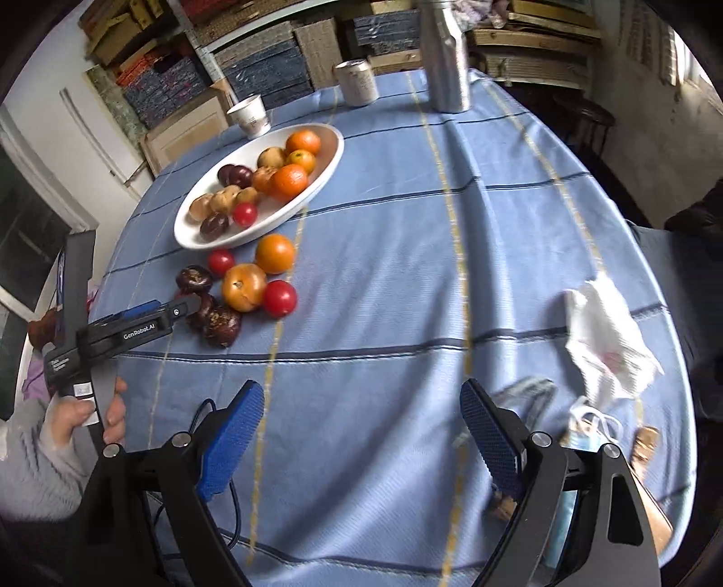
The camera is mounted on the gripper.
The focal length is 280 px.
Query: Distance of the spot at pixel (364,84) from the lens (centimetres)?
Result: 37.5 centimetres
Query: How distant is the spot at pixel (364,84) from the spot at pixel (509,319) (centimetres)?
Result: 45.9 centimetres
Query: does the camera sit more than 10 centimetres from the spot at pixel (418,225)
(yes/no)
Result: yes
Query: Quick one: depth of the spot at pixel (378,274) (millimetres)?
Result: 234 millimetres
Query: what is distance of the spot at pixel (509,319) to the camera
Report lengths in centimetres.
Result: 17.7 centimetres
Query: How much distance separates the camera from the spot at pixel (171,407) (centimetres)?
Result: 22.4 centimetres
